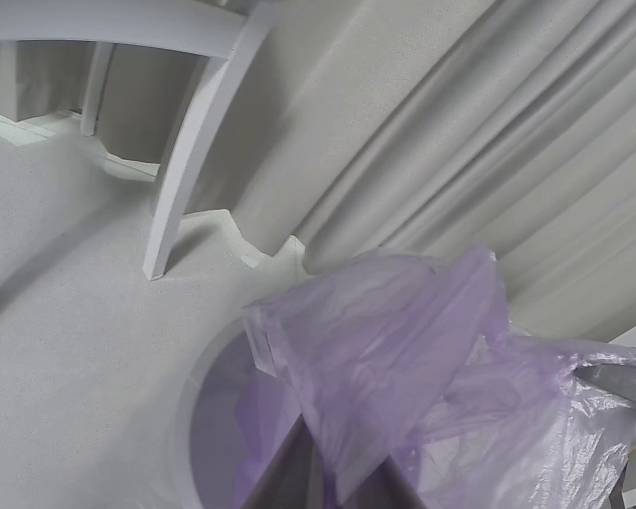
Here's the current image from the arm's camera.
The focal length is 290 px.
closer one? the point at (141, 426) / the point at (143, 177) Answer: The point at (141, 426).
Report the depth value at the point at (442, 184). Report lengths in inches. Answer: About 18.3 inches.
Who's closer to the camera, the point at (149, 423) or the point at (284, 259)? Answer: The point at (149, 423).
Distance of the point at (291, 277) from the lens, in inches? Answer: About 24.6 inches.
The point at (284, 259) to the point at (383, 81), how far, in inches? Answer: About 16.2 inches.
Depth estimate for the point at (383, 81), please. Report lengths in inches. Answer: About 14.2 inches.
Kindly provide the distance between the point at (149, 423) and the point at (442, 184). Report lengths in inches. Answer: About 22.2 inches.
